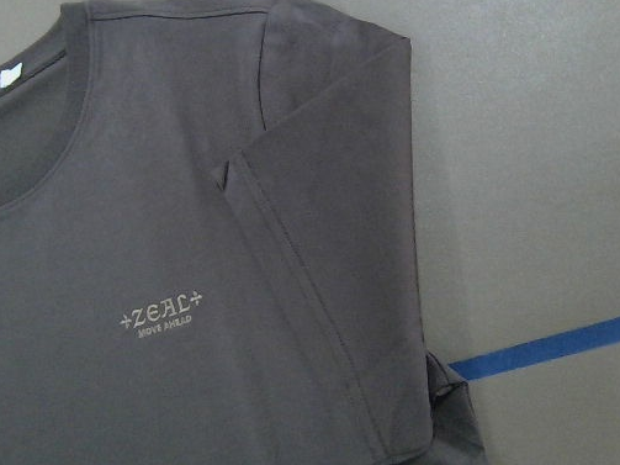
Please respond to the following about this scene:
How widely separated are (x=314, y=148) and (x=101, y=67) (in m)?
0.160

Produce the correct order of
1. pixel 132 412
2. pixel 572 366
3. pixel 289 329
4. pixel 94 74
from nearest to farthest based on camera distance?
pixel 572 366 < pixel 289 329 < pixel 132 412 < pixel 94 74

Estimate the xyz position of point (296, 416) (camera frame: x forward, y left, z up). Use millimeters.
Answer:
(292, 7, -92)

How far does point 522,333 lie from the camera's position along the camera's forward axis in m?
0.262

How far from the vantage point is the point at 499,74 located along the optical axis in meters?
0.277

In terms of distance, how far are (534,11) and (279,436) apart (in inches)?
9.71

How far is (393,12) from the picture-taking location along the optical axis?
299mm

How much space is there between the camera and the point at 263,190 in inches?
12.16

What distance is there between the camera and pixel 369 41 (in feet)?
0.982

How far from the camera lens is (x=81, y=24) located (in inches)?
14.42

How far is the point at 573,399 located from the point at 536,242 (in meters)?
0.070

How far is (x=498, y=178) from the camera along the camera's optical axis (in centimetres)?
27.3

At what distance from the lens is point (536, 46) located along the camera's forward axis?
0.272 meters

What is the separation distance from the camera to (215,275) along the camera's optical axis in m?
0.316

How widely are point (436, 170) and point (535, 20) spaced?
0.087 m

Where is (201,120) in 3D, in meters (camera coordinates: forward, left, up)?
(0.330, 0.063, 0.065)

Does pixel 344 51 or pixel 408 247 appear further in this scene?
pixel 344 51

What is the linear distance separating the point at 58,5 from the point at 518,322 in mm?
348

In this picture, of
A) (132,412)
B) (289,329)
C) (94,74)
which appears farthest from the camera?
(94,74)

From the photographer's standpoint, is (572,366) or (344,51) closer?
(572,366)

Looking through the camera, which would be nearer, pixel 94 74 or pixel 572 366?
pixel 572 366

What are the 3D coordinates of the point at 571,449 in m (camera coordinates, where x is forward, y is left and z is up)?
(0.251, -0.114, -0.094)

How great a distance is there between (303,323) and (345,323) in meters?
0.023
